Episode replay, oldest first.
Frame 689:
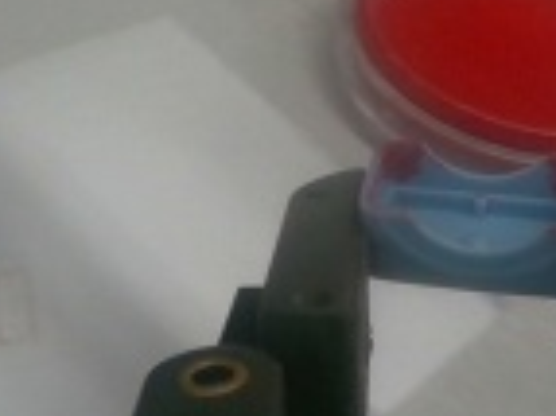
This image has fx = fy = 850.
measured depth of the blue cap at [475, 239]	3.0 inches
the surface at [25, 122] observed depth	6.7 inches
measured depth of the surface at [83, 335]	5.6 inches
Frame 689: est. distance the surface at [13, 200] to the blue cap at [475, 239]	4.1 inches
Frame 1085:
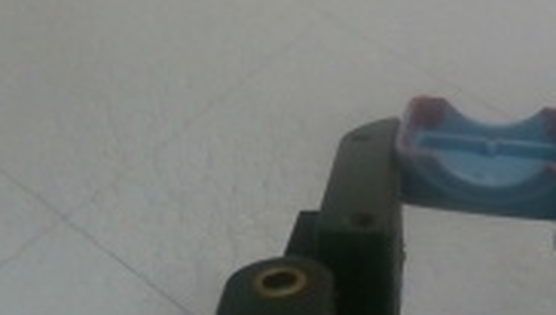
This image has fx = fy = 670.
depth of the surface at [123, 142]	6.6 inches
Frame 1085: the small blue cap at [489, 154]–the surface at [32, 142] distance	4.7 inches
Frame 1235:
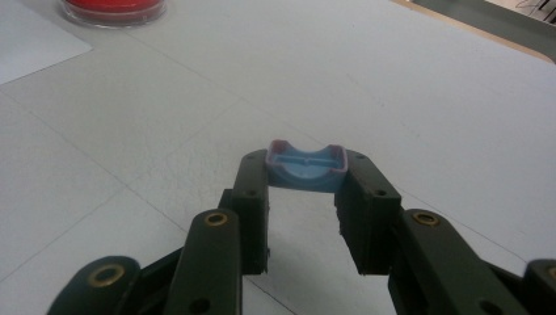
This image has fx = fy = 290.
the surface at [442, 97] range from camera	9.5 inches
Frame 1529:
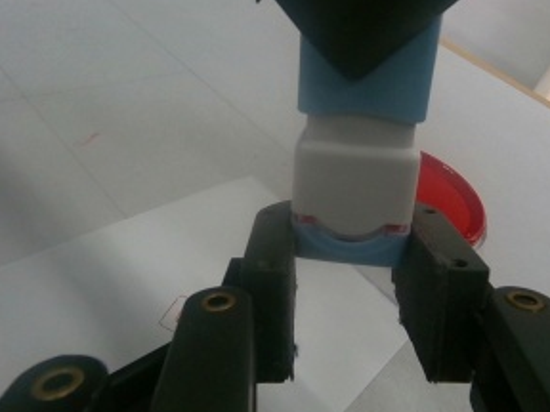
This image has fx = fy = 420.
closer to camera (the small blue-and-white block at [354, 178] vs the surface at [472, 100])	the small blue-and-white block at [354, 178]
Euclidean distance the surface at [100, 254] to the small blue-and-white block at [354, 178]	4.1 inches
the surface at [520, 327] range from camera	2.3 inches
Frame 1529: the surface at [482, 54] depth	60.6 inches
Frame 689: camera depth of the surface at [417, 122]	6.6 inches
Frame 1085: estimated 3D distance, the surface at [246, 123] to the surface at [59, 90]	1.8 inches
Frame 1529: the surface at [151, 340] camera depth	5.2 inches
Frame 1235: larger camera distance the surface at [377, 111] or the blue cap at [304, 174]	the surface at [377, 111]
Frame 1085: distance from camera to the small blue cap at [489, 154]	3.0 inches
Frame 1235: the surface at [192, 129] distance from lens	6.6 inches
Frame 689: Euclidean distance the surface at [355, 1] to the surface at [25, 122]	2.8 inches
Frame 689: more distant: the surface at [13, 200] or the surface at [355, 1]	the surface at [355, 1]
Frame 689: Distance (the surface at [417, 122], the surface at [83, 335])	2.9 inches
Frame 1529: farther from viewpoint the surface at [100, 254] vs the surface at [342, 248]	the surface at [100, 254]
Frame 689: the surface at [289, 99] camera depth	7.1 inches
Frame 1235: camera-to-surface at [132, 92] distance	7.0 inches
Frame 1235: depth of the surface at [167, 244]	4.8 inches
